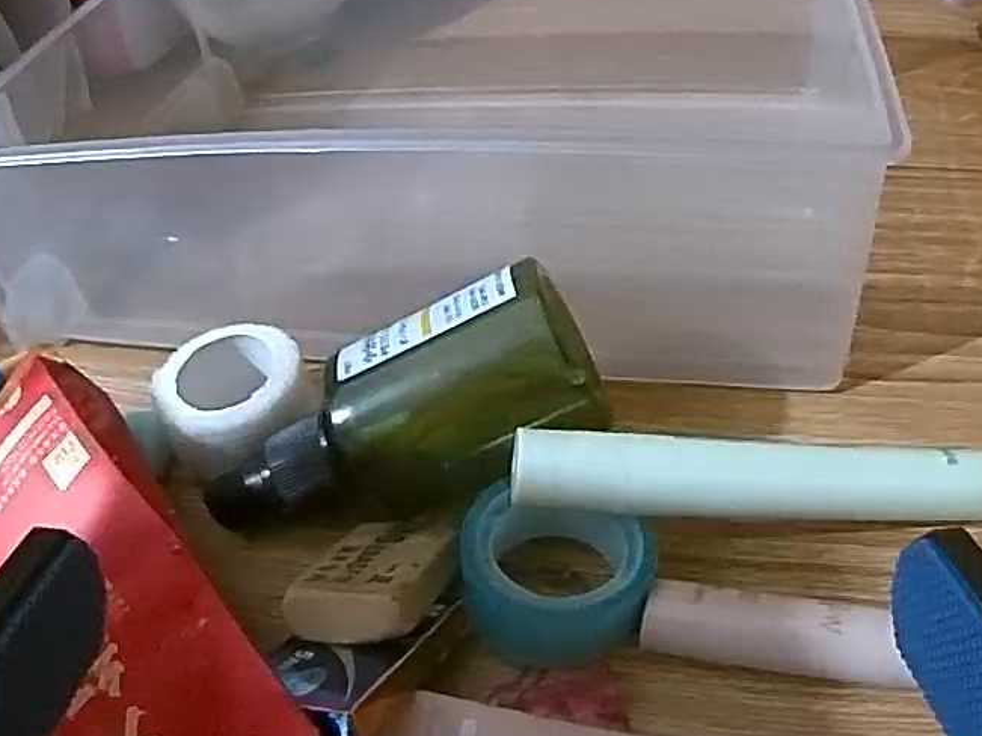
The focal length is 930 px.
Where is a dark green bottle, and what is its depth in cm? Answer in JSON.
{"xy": [424, 404], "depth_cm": 18.8}
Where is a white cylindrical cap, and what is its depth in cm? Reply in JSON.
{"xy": [558, 465], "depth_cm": 17.8}
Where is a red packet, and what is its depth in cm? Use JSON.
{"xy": [181, 724], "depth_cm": 14.2}
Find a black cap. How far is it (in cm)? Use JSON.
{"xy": [290, 472], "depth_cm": 19.7}
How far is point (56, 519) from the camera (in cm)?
17.8
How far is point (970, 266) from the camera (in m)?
0.25
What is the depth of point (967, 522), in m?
0.18
